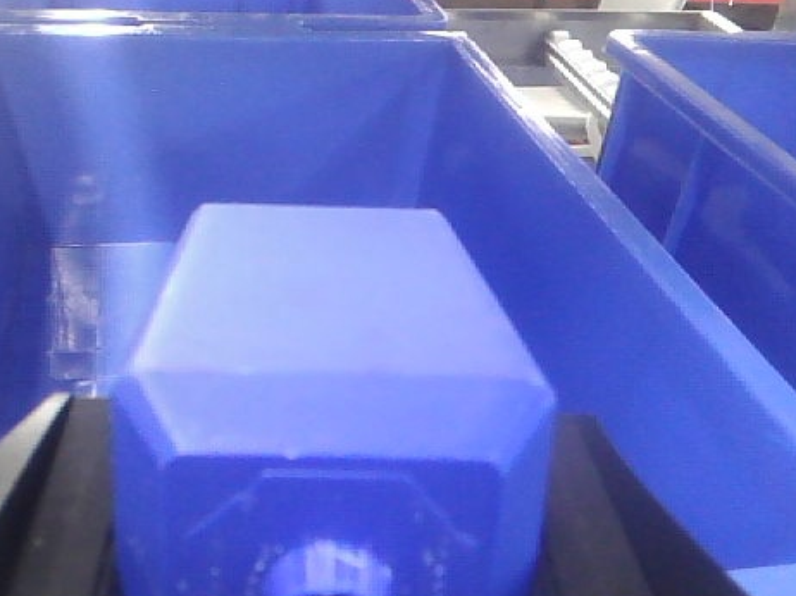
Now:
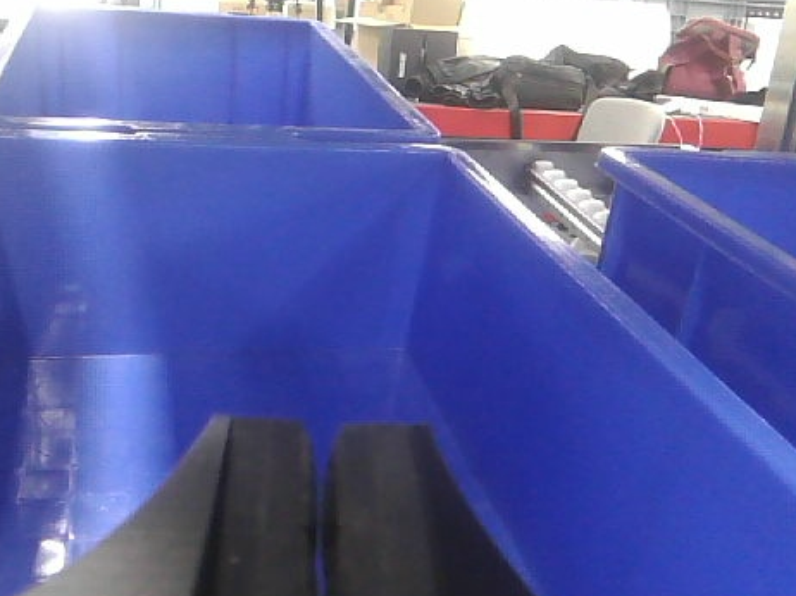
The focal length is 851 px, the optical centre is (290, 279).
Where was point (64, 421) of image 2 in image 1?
[88, 307]
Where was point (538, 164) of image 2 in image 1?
[555, 34]
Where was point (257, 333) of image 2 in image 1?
hidden
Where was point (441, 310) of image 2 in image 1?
[444, 199]
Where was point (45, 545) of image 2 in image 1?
hidden
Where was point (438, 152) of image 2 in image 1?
[444, 40]
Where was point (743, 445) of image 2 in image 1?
[705, 341]
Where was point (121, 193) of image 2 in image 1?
[130, 88]
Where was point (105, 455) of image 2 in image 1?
[127, 340]
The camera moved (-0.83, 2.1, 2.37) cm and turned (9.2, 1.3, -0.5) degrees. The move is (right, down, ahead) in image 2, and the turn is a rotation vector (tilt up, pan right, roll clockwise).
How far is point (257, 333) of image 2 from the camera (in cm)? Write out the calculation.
Same point in image 1: hidden, so can't triangulate
Depth by eye ≈ 63.5 cm
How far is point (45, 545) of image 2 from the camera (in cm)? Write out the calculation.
Same point in image 1: hidden, so can't triangulate
Depth by eye ≈ 45.9 cm
